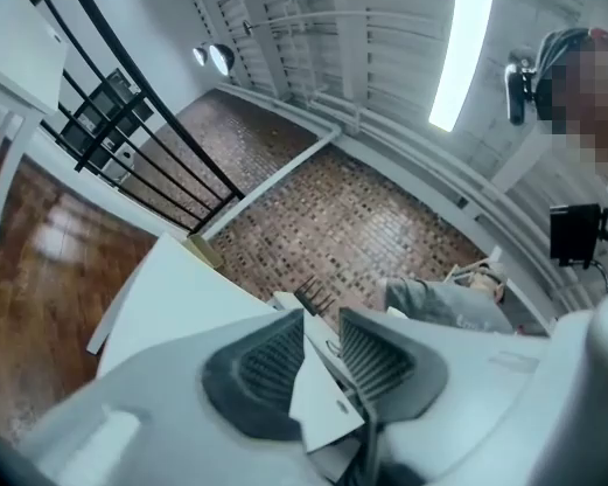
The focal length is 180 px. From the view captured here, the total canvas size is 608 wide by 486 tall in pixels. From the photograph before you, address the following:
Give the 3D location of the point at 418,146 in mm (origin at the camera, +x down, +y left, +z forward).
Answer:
(-1042, -1264, 1549)

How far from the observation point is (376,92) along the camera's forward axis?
1494 mm

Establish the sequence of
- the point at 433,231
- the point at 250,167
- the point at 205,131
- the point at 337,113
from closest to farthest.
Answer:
the point at 433,231 < the point at 337,113 < the point at 250,167 < the point at 205,131

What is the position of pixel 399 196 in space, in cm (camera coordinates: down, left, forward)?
(-46.7, -99.7, 164.4)

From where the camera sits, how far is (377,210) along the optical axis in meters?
1.664

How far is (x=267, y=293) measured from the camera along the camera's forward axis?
1652 millimetres

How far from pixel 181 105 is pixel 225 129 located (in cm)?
245.5

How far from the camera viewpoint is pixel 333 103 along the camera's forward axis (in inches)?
72.79

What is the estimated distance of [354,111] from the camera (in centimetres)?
166.9

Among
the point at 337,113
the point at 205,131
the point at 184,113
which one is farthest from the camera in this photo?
the point at 184,113

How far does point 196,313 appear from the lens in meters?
0.385

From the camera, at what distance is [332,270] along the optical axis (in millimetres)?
1598

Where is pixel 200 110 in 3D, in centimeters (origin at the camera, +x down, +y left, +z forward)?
(-315.2, 258.3, 324.4)

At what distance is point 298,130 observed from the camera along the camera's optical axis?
7.479 ft

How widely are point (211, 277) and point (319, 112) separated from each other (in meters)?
2.703

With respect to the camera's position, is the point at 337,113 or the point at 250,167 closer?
the point at 337,113

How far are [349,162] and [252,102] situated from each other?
2.566 meters

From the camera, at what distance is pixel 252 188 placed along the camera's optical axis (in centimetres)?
211.3

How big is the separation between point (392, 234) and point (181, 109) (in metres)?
5.801

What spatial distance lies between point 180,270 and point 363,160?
203.7 cm

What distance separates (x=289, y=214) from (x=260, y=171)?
0.818m

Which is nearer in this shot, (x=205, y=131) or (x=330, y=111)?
(x=330, y=111)

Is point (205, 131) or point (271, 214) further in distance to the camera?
point (205, 131)
